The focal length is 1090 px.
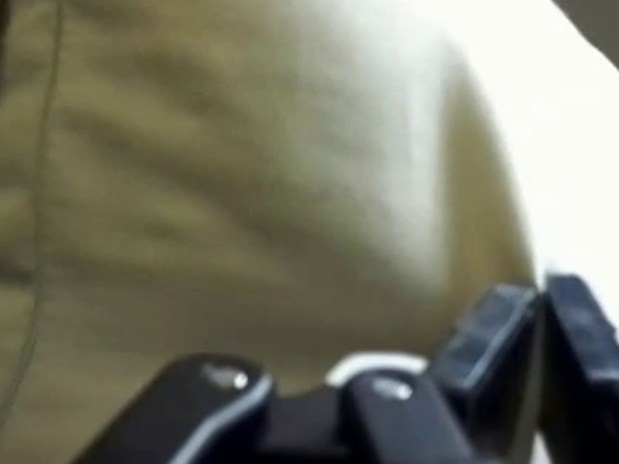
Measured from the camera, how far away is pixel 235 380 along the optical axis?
12.0 centimetres

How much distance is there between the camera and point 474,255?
15.5cm

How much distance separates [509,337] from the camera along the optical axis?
0.473 ft

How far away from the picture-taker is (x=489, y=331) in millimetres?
145

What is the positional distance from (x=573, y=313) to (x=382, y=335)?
2.7 cm

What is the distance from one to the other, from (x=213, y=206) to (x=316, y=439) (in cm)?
4.5

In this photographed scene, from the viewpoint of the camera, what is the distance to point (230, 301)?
148mm

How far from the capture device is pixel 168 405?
11.6 centimetres

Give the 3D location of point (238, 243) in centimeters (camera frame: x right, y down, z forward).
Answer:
(-1.0, 0.2, 14.9)

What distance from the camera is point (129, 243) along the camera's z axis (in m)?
0.15

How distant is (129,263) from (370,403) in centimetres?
4.6

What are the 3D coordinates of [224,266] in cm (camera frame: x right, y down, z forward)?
(-1.2, 0.5, 14.9)

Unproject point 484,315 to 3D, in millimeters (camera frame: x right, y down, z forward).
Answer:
(24, 11, 150)

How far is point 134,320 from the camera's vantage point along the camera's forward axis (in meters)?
0.15

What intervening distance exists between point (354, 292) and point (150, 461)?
5.0 cm

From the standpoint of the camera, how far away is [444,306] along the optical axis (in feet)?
0.50
